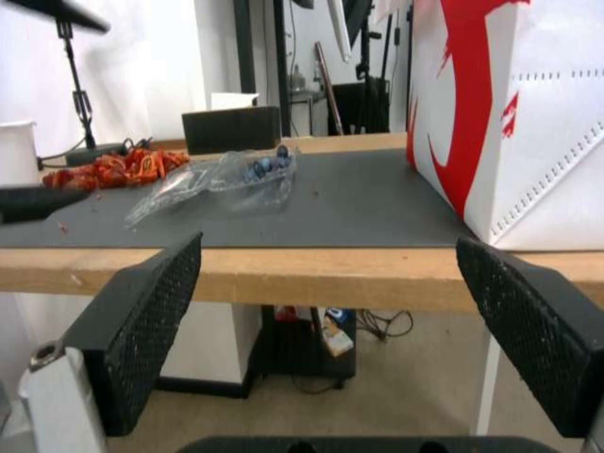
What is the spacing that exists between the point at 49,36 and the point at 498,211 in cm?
123.8

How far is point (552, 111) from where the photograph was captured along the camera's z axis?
0.199 meters

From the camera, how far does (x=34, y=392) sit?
59mm

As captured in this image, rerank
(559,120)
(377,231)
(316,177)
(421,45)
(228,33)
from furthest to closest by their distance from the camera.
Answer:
(228,33) > (316,177) > (421,45) > (377,231) > (559,120)

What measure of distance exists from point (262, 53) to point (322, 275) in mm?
1164

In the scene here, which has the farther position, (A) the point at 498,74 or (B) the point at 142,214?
(B) the point at 142,214

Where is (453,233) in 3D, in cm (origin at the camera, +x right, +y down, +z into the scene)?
(13.0, 0.1, 26.6)

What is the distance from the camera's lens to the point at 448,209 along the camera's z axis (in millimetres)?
314

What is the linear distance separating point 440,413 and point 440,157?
1012mm

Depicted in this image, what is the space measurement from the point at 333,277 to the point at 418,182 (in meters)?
0.239

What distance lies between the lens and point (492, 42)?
21.2cm

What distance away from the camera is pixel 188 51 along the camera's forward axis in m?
0.846

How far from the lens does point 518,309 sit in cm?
8.6

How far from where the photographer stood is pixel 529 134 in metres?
0.204

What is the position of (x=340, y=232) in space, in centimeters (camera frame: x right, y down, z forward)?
(3.4, 0.0, 29.0)

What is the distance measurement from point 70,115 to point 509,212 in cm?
121.8

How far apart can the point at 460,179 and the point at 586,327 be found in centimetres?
21.6

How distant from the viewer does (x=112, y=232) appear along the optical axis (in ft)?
1.127

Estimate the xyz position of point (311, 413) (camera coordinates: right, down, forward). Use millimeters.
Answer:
(25, 497, 1122)

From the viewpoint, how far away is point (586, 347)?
0.216 feet

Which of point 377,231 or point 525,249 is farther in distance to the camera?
point 377,231

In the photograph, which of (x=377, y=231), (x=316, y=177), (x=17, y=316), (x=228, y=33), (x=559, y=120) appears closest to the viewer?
(x=559, y=120)

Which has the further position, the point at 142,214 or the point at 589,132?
the point at 142,214
